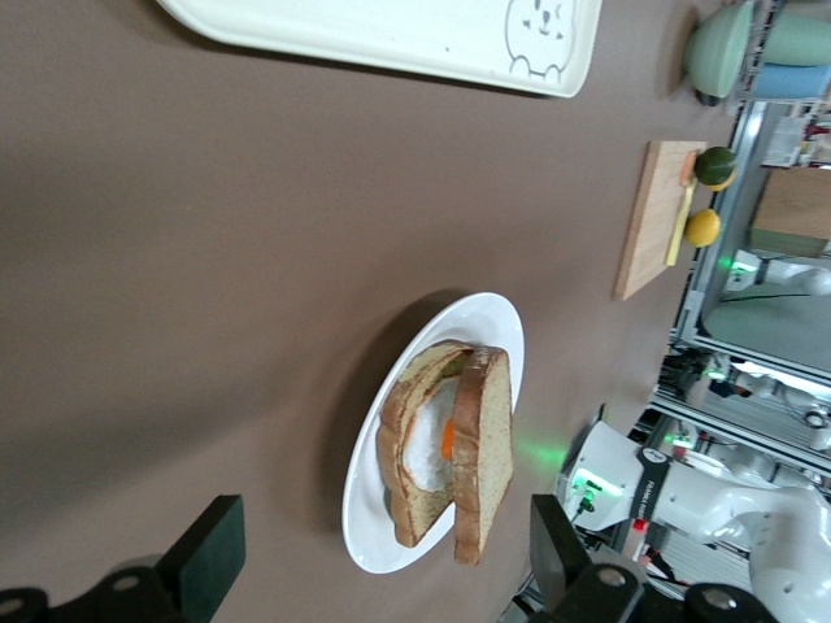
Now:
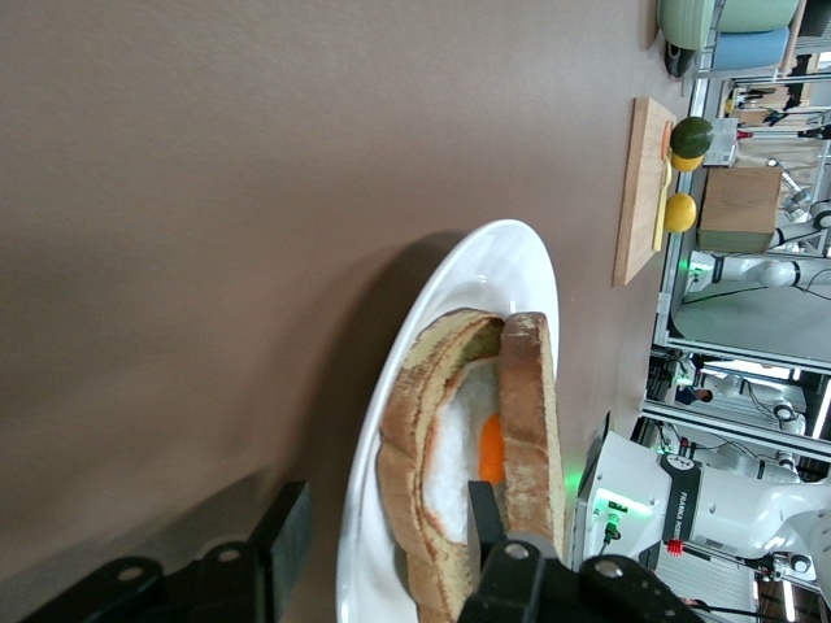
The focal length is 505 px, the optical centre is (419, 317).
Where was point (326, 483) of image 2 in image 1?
[344, 444]
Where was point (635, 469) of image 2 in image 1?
[614, 456]
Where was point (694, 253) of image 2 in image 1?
[739, 252]
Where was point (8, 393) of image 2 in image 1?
[212, 398]
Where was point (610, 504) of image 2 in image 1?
[588, 482]
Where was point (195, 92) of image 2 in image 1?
[295, 257]
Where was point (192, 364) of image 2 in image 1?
[281, 382]
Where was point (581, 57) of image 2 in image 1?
[579, 135]
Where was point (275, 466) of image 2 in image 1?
[317, 433]
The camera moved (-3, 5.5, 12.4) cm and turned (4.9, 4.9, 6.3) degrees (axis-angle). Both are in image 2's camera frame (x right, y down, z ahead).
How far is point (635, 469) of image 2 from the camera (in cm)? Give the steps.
In image 1: (614, 456)
Lens distortion: small
Without the rotation = (614, 456) rotated by (-4.9, -4.9, -6.3) degrees = (586, 479)
Disparity in x = 586 − 635 = -49 px
Pixels from centre = 586 − 419 = 167 px
Depth = (focal length × move right − pixels from centre × move ahead) ÷ disparity = (505 × (-3) − 167 × 12.4) ÷ (-49) = (-1515 − 2070.8) ÷ (-49) = -3585.8 ÷ (-49) = 73.2 cm
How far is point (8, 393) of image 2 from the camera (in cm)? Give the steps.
In image 1: (212, 398)
Lens distortion: small
Without the rotation = (212, 398) rotated by (-4.9, -4.9, -6.3) degrees = (168, 473)
Disparity in x = 168 − 8 = 160 px
Pixels from centre = 168 − 419 = -251 px
Depth = (focal length × move right − pixels from centre × move ahead) ÷ disparity = (505 × (-3) − (-251) × 12.4) ÷ 160 = (-1515 − (-3112.4)) ÷ 160 = 1597.4 ÷ 160 = 10.0 cm
